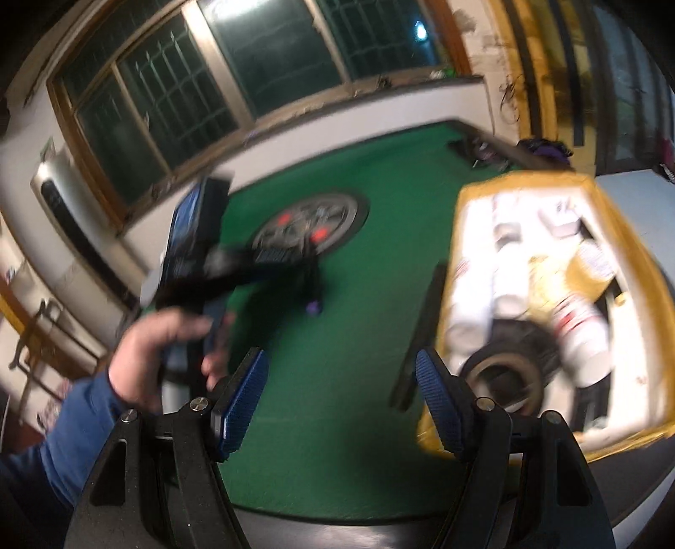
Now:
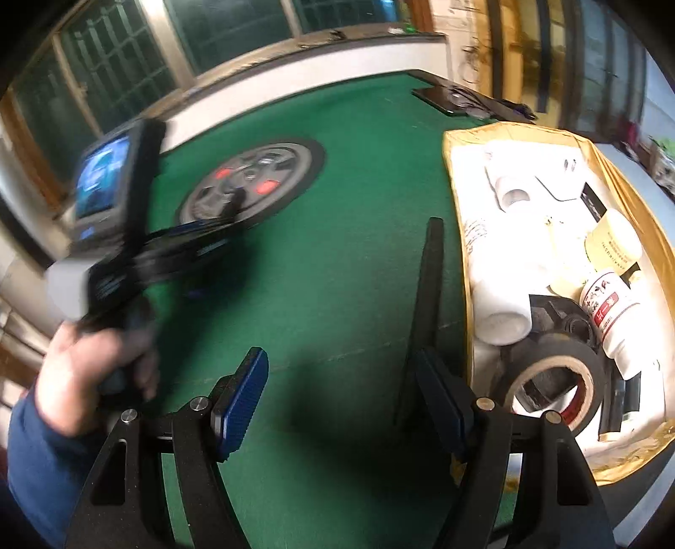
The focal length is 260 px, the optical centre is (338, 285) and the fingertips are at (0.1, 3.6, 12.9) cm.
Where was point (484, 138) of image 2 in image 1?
[493, 189]
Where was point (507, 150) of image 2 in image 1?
[511, 199]
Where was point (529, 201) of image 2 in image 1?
[520, 243]
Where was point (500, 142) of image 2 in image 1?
[507, 192]
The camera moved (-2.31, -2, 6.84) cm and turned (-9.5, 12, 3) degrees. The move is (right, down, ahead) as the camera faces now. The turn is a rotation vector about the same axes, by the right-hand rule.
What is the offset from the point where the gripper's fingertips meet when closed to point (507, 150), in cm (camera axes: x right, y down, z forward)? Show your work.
In image 1: (511, 199)
Lens distortion: too large to triangulate
Depth ~ 18.7 cm
Right of the camera ~ 16.4 cm
Down from the camera ~ -13.1 cm
From the fingertips = (right, down, depth) - fingertips = (16.4, -13.1, 18.7) - (0.1, 3.6, 12.9) = (16.3, -16.7, 5.8) cm
Between the fingers? no
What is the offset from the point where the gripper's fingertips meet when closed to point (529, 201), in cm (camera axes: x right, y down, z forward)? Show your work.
In image 1: (520, 243)
Lens distortion: too large to triangulate
Depth ~ 16.1 cm
Right of the camera ~ 15.5 cm
Down from the camera ~ -6.9 cm
From the fingertips = (right, down, depth) - fingertips = (15.5, -6.9, 16.1) - (0.1, 3.6, 12.9) = (15.4, -10.5, 3.2) cm
Between the fingers? no
